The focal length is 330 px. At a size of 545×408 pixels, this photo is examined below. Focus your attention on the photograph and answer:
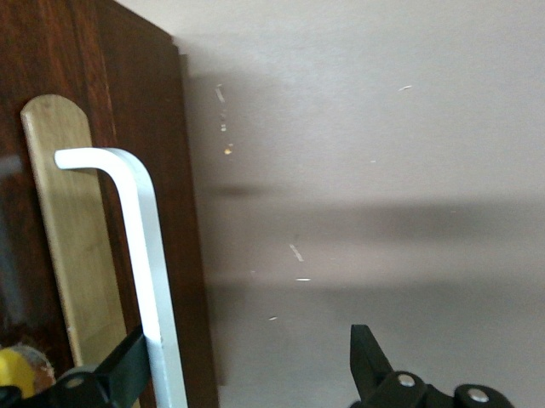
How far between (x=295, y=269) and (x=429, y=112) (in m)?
0.157

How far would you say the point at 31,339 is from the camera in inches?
5.12

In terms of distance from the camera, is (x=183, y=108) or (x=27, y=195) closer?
(x=27, y=195)

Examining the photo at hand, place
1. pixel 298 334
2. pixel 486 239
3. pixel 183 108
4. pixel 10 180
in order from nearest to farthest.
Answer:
1. pixel 10 180
2. pixel 486 239
3. pixel 183 108
4. pixel 298 334

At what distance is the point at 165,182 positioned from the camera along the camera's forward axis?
0.232 m

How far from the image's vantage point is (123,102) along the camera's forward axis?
187mm

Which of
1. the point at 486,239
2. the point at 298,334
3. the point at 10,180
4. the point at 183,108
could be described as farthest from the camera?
the point at 298,334

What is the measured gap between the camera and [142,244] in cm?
12.8

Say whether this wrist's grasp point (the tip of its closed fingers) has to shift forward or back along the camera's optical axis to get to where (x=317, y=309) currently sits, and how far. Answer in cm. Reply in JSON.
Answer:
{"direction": "forward", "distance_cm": 11.5}

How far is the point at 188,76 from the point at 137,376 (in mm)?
219

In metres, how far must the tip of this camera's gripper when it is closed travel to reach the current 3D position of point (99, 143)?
0.123

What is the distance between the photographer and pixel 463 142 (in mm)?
230

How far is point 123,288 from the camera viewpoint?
0.541 feet

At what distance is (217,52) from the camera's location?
25.5cm

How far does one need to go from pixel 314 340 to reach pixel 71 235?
21.6 centimetres

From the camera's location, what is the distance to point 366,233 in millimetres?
257

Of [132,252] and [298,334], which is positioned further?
[298,334]

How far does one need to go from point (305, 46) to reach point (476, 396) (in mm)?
229

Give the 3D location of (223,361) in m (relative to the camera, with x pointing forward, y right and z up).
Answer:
(0.311, -0.049, -0.146)

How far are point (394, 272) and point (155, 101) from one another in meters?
0.217

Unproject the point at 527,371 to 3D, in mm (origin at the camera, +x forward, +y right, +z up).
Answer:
(252, 194, -126)

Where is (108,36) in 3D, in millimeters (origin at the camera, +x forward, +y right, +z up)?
(176, -89, 92)

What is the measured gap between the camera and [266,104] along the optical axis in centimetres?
25.5

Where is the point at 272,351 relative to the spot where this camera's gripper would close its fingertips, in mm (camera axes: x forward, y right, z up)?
(133, 8, -68)

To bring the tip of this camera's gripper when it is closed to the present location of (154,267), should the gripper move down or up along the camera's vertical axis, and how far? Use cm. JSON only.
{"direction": "up", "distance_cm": 3.8}

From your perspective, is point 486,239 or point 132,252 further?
point 486,239

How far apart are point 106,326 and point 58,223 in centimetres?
5.4
